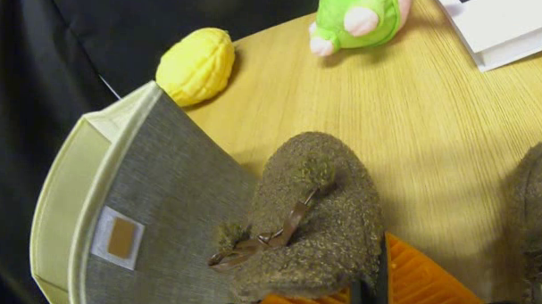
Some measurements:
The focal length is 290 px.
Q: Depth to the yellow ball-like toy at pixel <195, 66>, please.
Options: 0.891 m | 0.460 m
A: 0.460 m
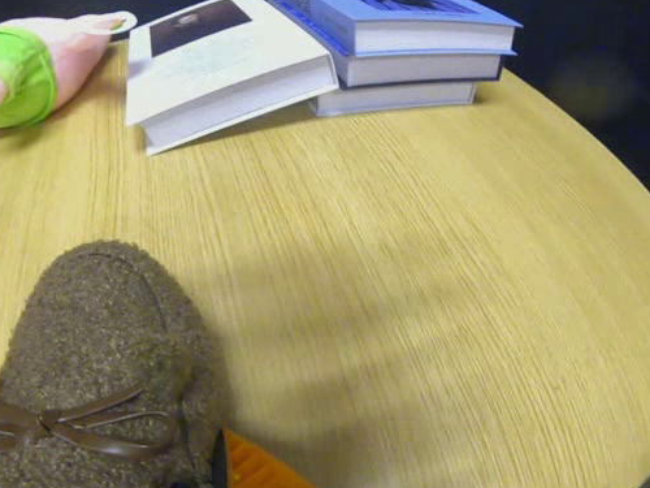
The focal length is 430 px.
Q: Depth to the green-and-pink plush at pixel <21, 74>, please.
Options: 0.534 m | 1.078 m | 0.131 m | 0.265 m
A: 0.265 m
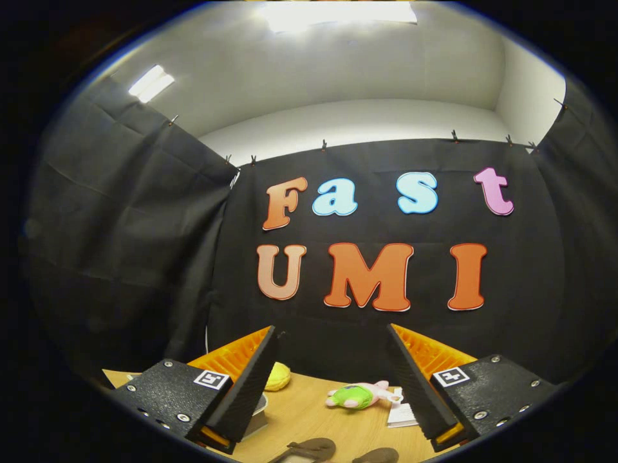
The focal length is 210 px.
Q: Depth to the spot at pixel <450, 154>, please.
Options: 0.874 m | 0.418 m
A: 0.874 m
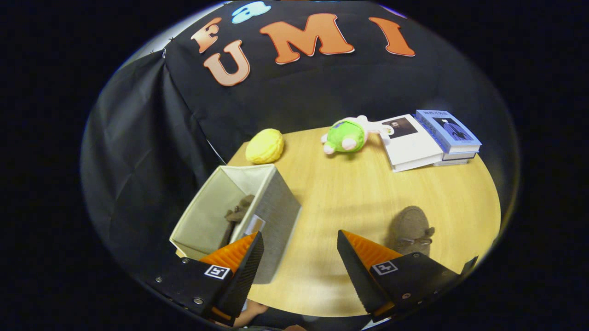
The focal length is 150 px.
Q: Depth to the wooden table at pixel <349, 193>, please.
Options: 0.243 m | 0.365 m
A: 0.365 m
